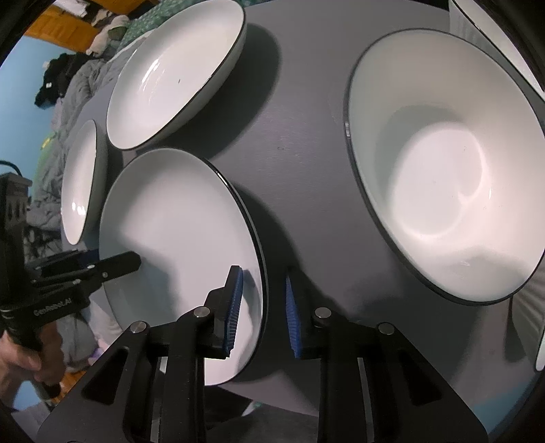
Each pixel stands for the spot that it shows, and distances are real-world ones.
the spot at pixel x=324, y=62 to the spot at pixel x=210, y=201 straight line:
13cm
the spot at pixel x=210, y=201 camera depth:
13cm
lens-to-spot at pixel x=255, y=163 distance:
14cm
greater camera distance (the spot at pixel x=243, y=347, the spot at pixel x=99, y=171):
the spot at pixel x=99, y=171
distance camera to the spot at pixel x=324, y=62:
12cm
